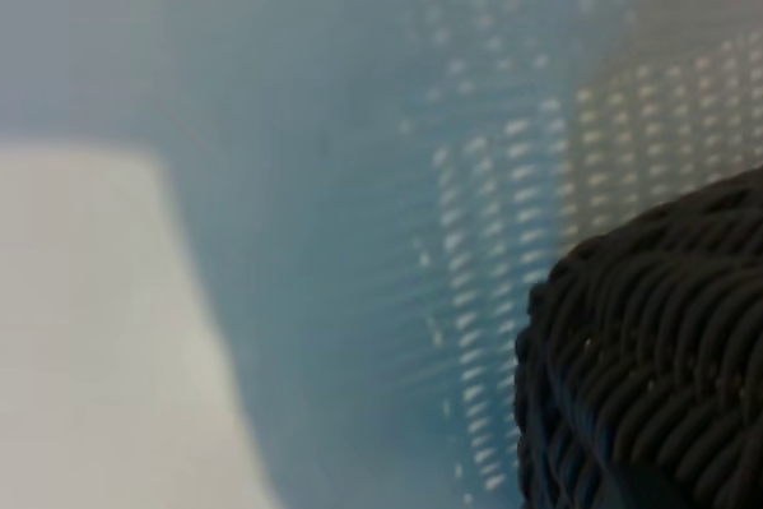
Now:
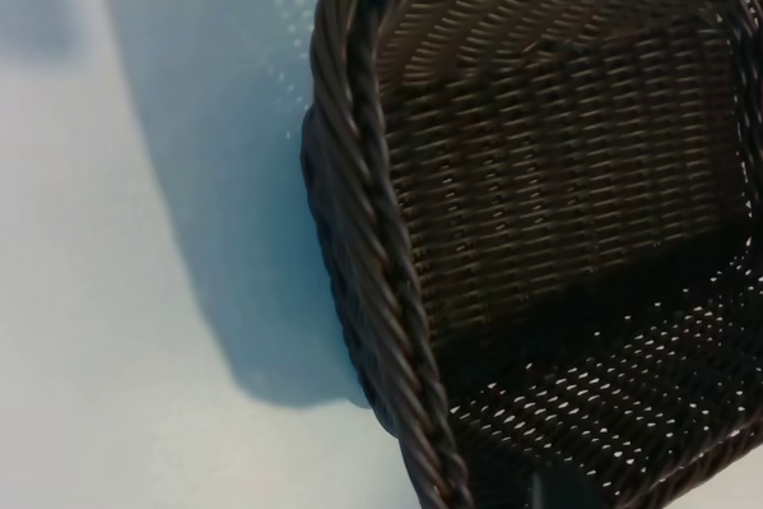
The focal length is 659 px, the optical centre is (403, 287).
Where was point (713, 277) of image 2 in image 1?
out of view
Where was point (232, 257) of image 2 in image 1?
[385, 374]
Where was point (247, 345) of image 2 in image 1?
[379, 478]
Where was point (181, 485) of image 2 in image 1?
out of view
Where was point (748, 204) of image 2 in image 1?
out of view
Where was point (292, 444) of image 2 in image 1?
out of view
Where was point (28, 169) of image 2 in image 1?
[146, 261]
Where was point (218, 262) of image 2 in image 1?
[367, 381]
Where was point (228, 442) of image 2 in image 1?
out of view
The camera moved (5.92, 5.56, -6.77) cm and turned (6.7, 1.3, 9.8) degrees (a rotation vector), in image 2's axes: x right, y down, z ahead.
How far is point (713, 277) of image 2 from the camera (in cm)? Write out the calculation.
In image 1: out of view, so can't triangulate
Estimated depth ≈ 33.7 cm
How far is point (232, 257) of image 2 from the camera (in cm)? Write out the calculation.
In image 1: (385, 374)
Lens distortion: small
Corrected for the turn = (385, 374) rotated by (-6.7, -1.3, -9.8) degrees = (392, 457)
Parallax in y = 457 - 257 = 200 px
Pixels from centre = 457 - 287 = 170 px
Depth = (focal length * move down - pixels from centre * move ahead) / parallax = (659 * 5.56 - 170 * (-6.77)) / 200 = (3664.04 - (-1150.9)) / 200 = 4814.94 / 200 = 24.1 cm
